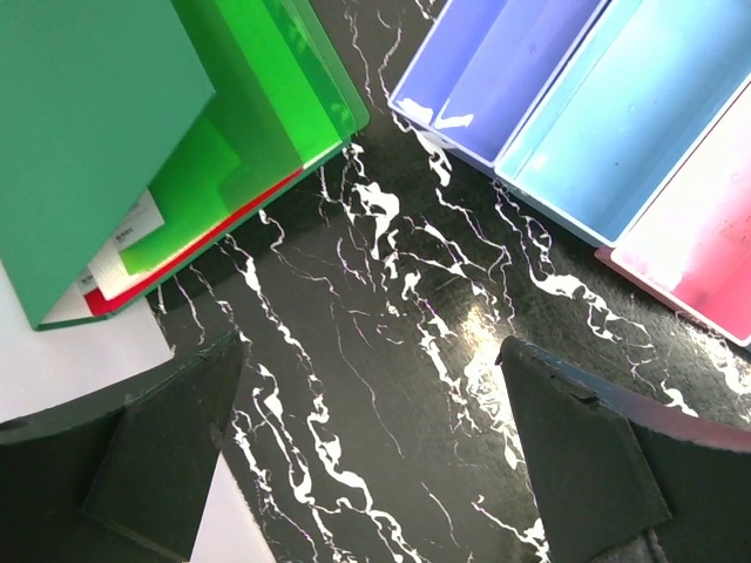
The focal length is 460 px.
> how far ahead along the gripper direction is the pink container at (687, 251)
0.114 m.
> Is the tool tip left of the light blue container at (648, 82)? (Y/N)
Y.
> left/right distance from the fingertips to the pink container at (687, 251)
Right by 0.190 m.
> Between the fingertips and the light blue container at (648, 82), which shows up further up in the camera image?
The light blue container at (648, 82).
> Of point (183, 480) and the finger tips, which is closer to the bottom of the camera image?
Point (183, 480).
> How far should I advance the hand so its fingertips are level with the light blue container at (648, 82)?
0.194 m.
